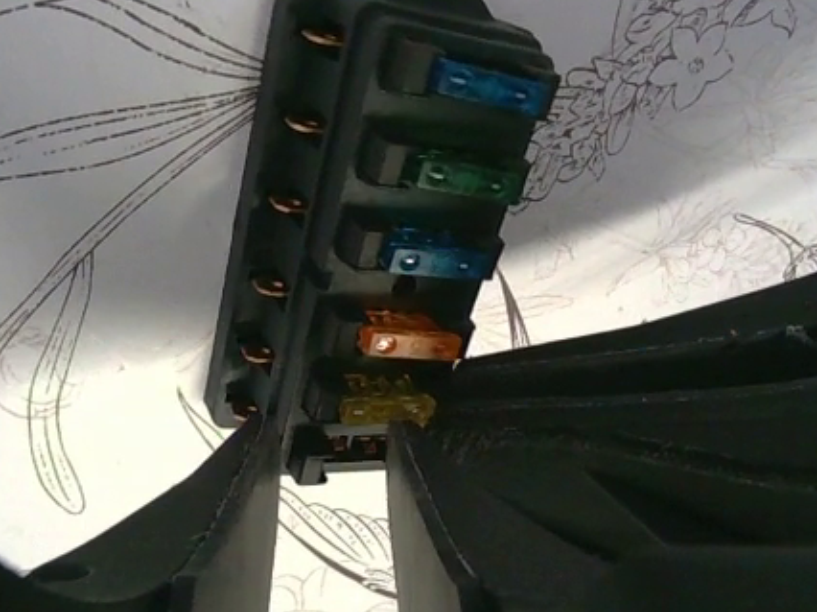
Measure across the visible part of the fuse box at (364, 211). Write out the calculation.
Actual span ~ 5.1 cm
Endpoints: (243, 171), (500, 257)
Apparent span = sqrt((500 - 243)**2 + (257 - 171)**2) = 271 px
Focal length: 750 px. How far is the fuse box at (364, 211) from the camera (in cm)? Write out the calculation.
Depth = focal length * actual span / apparent span = 750 * 5.1 / 271 = 14.1 cm
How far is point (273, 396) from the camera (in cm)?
15.0
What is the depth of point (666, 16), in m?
0.163
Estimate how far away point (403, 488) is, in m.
0.111
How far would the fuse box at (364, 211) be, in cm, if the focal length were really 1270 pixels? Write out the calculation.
Depth = focal length * actual span / apparent span = 1270 * 5.1 / 271 = 23.9 cm
